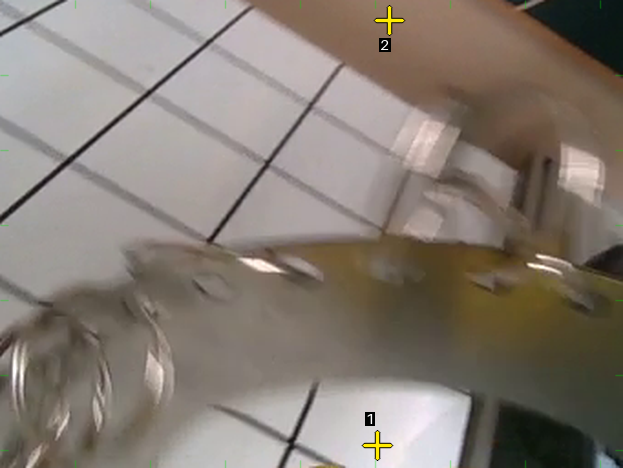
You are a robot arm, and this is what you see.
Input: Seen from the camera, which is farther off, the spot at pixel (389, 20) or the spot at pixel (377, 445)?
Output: spot at pixel (389, 20)
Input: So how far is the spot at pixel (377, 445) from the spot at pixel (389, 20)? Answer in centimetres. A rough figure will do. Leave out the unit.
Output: 45
